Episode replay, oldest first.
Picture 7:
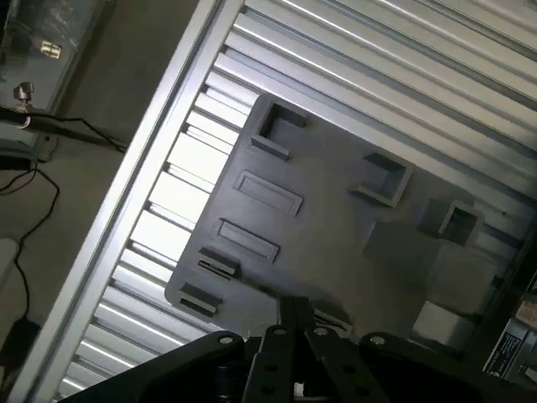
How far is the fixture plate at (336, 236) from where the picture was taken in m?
0.296
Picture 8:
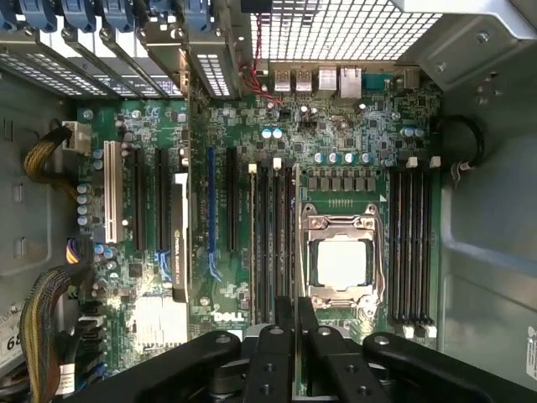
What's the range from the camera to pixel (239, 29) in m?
0.196
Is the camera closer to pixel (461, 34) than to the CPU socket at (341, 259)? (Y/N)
Y
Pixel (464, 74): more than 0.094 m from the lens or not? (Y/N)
Y
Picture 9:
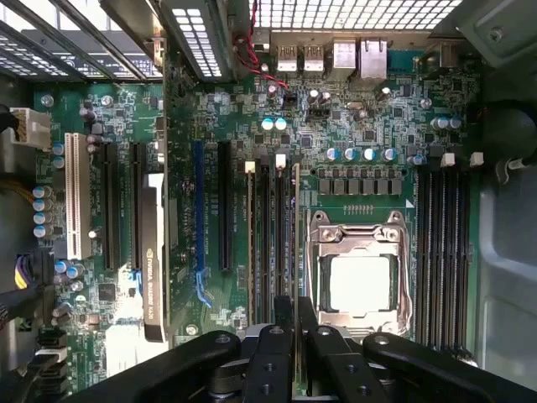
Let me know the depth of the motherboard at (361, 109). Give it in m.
0.229
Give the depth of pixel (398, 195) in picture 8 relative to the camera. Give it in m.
0.293
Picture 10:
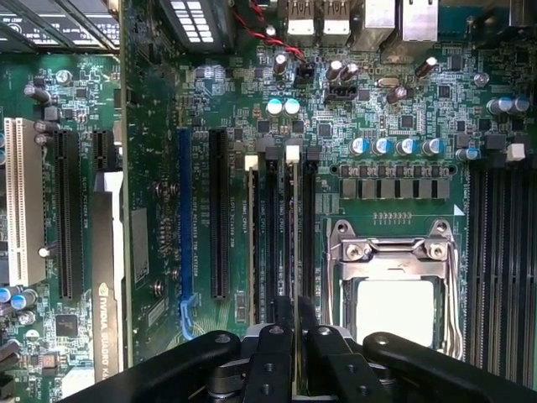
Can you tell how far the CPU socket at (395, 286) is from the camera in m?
0.179
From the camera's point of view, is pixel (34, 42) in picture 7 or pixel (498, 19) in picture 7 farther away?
pixel (34, 42) in picture 7
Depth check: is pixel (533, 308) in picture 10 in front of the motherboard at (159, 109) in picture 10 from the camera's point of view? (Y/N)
N
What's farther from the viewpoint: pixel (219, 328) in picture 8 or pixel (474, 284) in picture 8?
pixel (219, 328) in picture 8
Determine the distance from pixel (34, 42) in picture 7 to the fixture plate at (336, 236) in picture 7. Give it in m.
1.190
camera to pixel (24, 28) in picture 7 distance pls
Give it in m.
1.007
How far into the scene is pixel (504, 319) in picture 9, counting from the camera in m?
0.220
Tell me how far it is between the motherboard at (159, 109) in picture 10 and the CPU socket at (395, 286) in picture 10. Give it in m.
0.149
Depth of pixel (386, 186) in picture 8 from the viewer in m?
0.294
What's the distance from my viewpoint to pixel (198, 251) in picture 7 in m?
0.278
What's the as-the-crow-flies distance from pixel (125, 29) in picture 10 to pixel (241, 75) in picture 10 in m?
0.079
